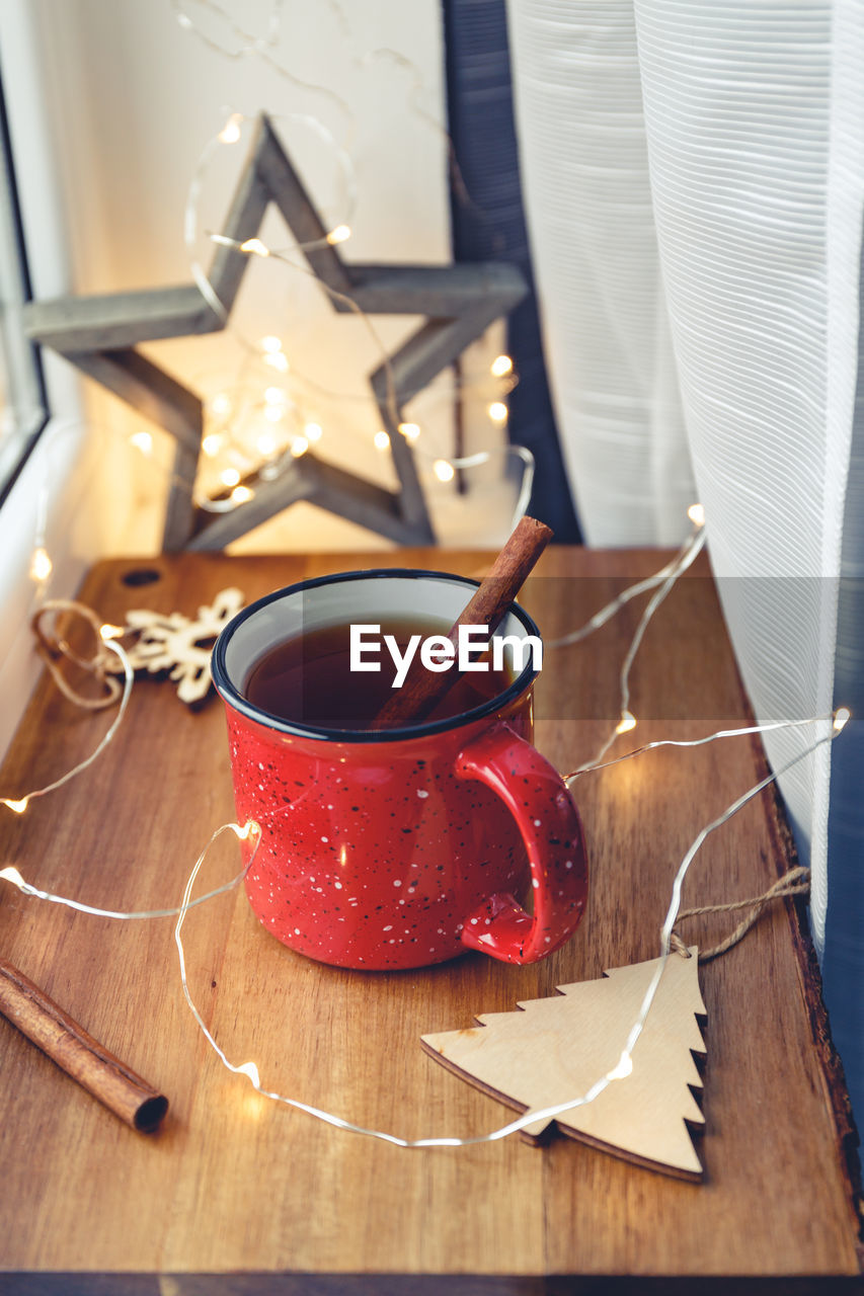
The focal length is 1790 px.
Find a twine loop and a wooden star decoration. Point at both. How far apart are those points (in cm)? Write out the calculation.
Twine loop: at (750, 916), depth ≈ 48.3 cm
Wooden star decoration: at (188, 313), depth ≈ 63.4 cm
Difference across the image ≈ 25.8 cm
Depth difference = 63.4 - 48.3 = 15.1 cm
Total distance = sqrt(difference across the image^2 + depth difference^2) = sqrt(25.8^2 + 15.1^2) = 29.9 cm
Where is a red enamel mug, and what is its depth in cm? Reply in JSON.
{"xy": [400, 802], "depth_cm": 43.4}
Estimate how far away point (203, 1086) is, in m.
0.44
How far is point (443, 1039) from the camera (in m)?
0.45
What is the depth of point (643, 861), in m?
0.51
